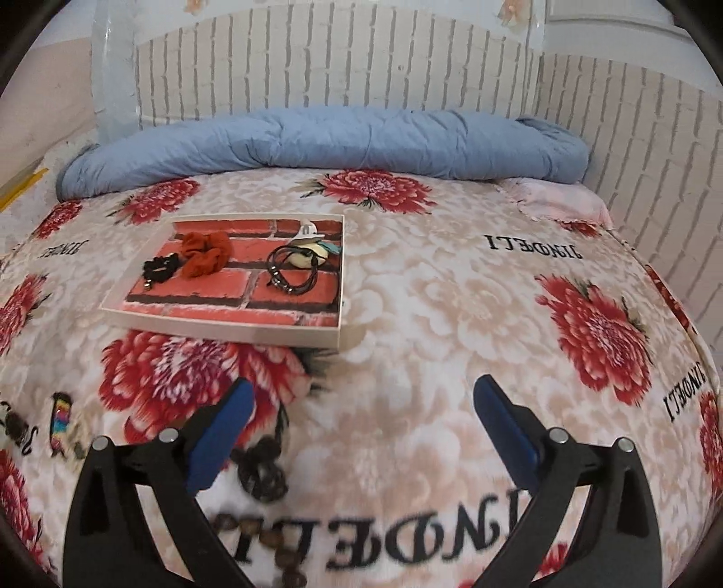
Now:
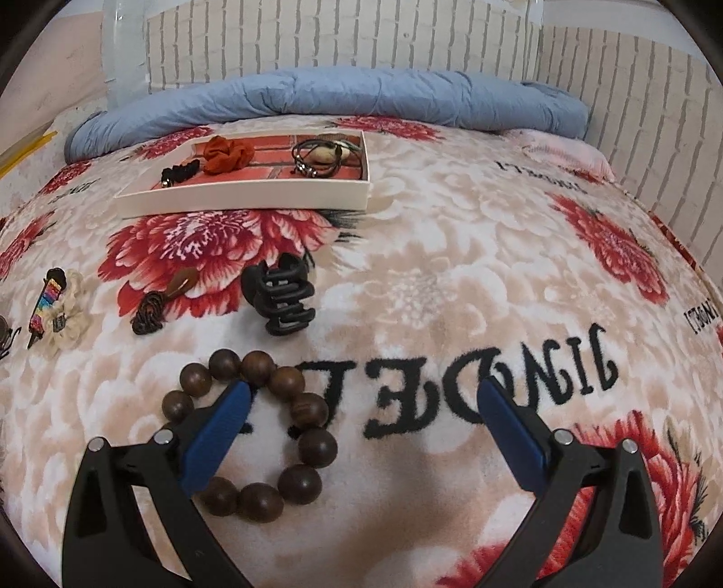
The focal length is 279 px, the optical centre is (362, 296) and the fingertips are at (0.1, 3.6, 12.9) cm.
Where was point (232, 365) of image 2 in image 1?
[231, 524]
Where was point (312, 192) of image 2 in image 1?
[285, 336]
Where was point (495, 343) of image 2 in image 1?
[434, 506]
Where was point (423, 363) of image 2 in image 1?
[372, 522]
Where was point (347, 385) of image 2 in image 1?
[314, 535]
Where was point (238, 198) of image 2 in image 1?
[215, 335]
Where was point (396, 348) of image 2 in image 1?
[352, 509]
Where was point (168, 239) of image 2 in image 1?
[157, 373]
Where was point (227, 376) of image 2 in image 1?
[230, 530]
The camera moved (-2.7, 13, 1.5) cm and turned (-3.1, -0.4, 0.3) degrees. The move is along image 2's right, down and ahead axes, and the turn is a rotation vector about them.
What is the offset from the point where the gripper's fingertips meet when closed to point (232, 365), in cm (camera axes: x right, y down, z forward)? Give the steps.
Match in image 1: (231, 524)
Lens distortion: too large to triangulate
Depth ≈ 13.7 cm
Right of the camera ≈ -7.1 cm
Down from the camera ≈ 3.7 cm
From the fingertips = (right, down, depth) - fingertips = (-7.1, 3.7, 13.7) - (0.1, 3.6, 12.9) = (-7.2, 0.1, 0.8) cm
Between the fingers? no
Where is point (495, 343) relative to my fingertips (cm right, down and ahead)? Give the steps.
Match in image 1: (434, 506)
Lens distortion: too large to triangulate
Depth ≈ 16.8 cm
Right of the camera ≈ 8.8 cm
Down from the camera ≈ 3.1 cm
From the fingertips = (right, down, depth) - fingertips = (8.8, 3.1, 16.8) - (0.1, 3.6, 12.9) = (8.7, -0.5, 3.9) cm
Between the fingers? no
